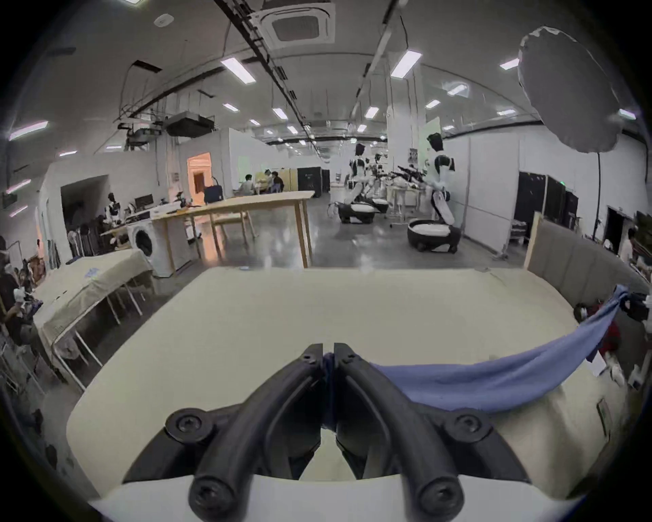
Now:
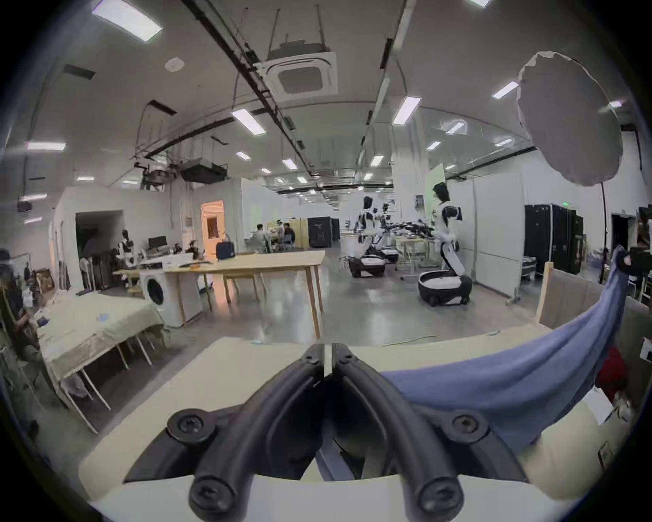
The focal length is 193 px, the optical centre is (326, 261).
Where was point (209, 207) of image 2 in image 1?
[196, 161]
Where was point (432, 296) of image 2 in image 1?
[420, 242]
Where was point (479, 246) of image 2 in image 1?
[470, 201]
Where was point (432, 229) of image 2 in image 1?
[424, 175]
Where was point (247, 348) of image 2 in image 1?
[235, 273]
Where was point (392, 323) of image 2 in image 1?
[380, 263]
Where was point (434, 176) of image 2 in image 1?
[429, 128]
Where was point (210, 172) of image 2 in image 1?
[197, 125]
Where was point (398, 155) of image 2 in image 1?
[395, 107]
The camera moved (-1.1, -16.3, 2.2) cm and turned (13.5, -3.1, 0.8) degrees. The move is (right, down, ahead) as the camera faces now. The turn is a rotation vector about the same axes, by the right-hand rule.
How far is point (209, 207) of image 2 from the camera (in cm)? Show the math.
Match in image 1: (196, 161)
Lens distortion: too large to triangulate
Depth ≈ 641.2 cm
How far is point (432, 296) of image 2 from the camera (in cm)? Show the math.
Match in image 1: (420, 242)
Lens distortion: too large to triangulate
Depth ≈ 214.1 cm
